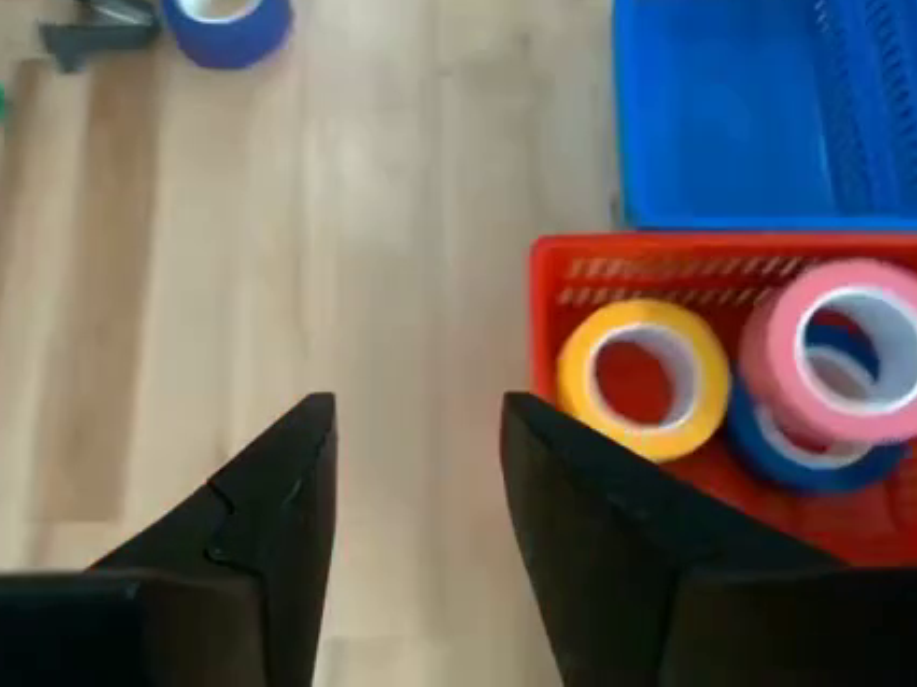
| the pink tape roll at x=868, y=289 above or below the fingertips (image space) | above |
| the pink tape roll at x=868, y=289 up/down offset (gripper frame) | down 2.3 cm |
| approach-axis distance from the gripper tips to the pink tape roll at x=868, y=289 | 12.5 cm |
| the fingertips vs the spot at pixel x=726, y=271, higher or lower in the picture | lower |
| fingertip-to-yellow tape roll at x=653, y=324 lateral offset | right 10.1 cm |
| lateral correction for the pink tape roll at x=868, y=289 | right 16.2 cm |
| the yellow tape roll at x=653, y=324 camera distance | 26.4 cm |
